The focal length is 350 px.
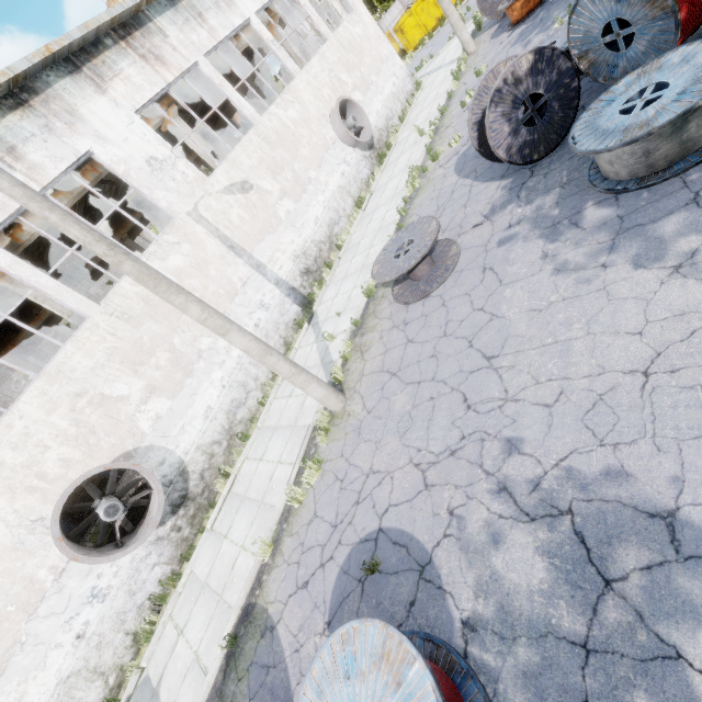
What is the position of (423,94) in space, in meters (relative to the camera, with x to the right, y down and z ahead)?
(4.20, -14.74, 20.20)

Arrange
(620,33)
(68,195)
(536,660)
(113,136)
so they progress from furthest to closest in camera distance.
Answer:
(68,195), (113,136), (620,33), (536,660)

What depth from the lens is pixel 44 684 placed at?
755 centimetres

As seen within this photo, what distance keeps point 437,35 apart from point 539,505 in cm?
3675

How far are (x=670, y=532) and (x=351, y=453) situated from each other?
4.89 meters

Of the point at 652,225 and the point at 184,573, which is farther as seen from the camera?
the point at 184,573

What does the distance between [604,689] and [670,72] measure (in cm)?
798

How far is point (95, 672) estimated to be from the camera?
810 centimetres

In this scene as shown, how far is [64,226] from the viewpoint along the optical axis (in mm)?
5492

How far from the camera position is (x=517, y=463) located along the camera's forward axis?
15.1 ft

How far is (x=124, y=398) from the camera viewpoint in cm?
938

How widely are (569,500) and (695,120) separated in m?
5.62

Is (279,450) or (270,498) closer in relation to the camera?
(270,498)

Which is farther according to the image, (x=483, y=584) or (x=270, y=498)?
(x=270, y=498)

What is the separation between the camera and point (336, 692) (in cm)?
374

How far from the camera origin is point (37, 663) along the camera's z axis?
7.55 metres

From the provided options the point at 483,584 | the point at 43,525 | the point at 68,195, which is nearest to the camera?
the point at 483,584

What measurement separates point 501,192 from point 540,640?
859 cm

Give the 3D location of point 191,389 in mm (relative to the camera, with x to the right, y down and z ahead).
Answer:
(-4774, 1165, 10500)

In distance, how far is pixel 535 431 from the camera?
4676mm

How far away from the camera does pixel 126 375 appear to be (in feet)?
31.2

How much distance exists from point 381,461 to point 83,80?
13.3 metres

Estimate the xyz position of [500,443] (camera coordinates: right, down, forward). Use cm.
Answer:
(210, 130, 493)
